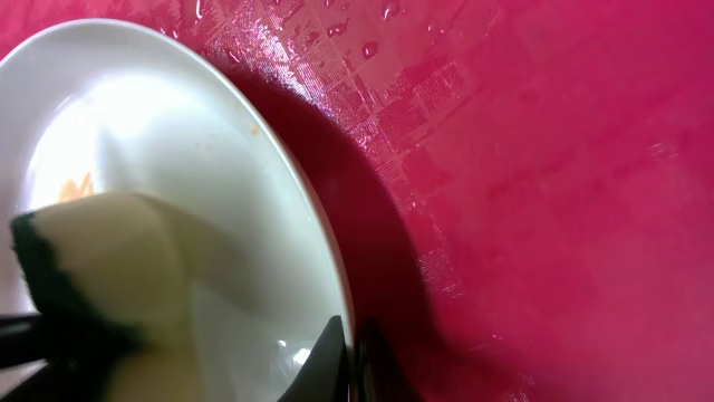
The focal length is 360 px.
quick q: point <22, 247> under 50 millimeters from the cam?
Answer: no
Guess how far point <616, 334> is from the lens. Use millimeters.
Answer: 78 millimeters
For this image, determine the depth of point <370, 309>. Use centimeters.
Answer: 10.0 centimeters
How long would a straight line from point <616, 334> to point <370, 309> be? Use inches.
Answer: 2.2 inches
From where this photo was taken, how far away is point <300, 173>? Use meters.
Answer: 0.100 meters
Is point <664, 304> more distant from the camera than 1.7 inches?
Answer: yes
